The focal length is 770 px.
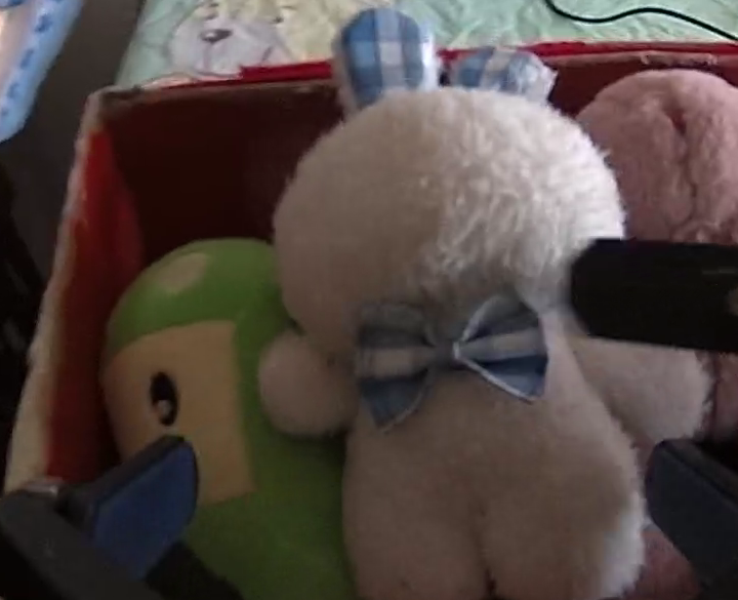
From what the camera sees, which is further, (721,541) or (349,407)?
(349,407)

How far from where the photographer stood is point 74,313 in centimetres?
19.5

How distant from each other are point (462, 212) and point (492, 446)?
0.157 ft

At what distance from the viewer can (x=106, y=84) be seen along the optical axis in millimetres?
717

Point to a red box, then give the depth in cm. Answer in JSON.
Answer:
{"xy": [80, 257], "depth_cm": 20.3}

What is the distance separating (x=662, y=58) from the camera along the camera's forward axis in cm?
24.7

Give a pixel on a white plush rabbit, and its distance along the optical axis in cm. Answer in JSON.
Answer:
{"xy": [459, 319], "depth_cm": 15.5}

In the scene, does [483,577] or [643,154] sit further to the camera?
[643,154]

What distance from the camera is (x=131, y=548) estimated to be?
11.2cm

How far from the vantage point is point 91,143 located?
0.225 metres

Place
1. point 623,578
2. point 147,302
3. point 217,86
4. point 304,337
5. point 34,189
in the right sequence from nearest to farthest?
1. point 623,578
2. point 304,337
3. point 147,302
4. point 217,86
5. point 34,189

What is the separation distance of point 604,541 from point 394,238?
0.248ft

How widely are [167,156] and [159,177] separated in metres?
0.010

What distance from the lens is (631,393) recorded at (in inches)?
6.45

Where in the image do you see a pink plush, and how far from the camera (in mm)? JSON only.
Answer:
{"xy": [705, 196], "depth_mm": 185}

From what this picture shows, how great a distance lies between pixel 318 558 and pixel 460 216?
8.7 centimetres

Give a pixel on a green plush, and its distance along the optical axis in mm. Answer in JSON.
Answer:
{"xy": [193, 360], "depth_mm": 189}

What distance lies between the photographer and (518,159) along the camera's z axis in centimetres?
15.0

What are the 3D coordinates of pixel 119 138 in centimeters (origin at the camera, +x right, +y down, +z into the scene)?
(-8.5, -5.4, 24.7)

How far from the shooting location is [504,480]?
0.152 meters

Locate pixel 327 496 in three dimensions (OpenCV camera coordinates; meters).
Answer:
(-0.010, 0.046, 0.176)
